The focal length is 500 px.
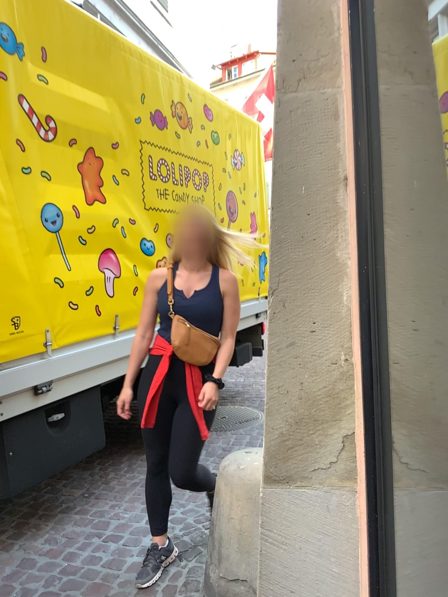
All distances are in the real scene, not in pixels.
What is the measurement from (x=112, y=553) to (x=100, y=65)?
2.57m

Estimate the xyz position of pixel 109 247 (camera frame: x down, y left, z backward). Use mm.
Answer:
(-289, 672, -2906)

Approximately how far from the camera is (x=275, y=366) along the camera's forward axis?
1149mm

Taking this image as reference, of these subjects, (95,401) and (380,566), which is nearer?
(380,566)

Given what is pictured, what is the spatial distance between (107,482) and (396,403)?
96.1 inches

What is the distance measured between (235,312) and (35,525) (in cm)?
156

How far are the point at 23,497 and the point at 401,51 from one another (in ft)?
9.55

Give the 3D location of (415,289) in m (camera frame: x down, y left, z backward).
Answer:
(-0.02, -0.40, -1.05)

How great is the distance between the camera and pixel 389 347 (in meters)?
1.06

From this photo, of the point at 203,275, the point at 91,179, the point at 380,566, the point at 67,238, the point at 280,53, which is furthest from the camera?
the point at 91,179

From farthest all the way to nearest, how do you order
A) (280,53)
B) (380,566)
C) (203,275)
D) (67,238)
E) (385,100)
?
(67,238) → (203,275) → (280,53) → (385,100) → (380,566)

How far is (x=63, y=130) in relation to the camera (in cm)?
258

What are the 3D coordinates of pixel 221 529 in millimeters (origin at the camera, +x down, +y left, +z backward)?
(877, 12, -1878)

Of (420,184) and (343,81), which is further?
(343,81)

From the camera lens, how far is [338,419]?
113cm

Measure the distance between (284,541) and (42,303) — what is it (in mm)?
1707

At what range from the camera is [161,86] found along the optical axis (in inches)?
137

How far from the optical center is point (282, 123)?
117cm

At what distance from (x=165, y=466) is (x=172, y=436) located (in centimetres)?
16

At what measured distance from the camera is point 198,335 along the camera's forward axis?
2055 mm

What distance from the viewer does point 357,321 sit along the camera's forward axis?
42.2 inches

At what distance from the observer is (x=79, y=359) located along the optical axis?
2.65m

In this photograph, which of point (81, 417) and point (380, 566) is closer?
point (380, 566)
